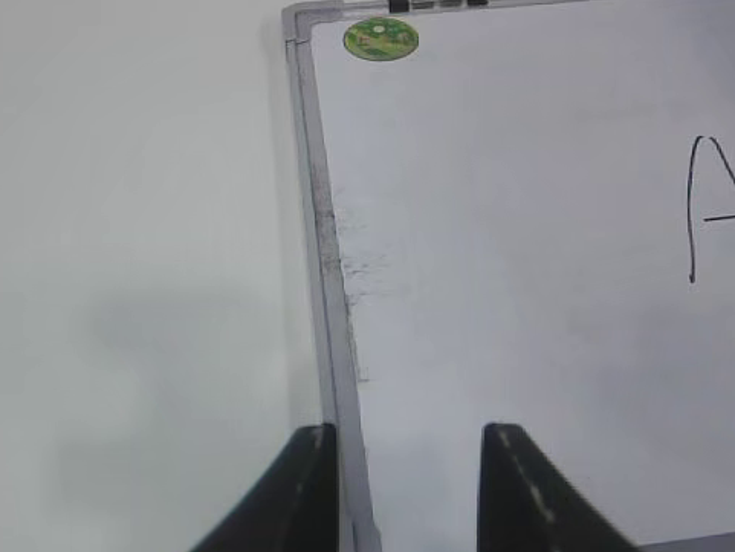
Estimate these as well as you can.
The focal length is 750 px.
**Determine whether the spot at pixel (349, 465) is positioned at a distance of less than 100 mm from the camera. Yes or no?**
no

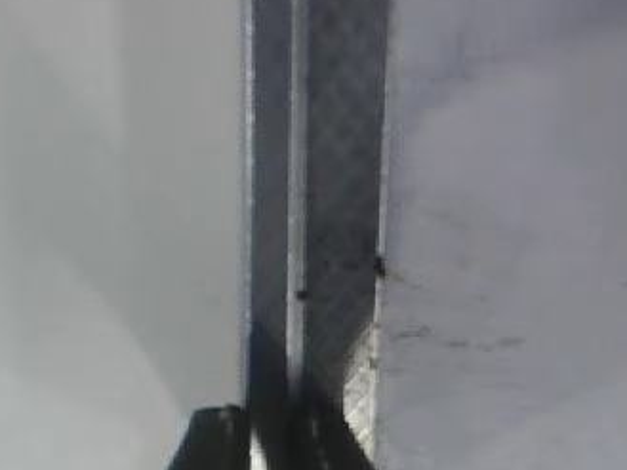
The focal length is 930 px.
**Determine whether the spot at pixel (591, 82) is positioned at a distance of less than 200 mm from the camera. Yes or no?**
yes

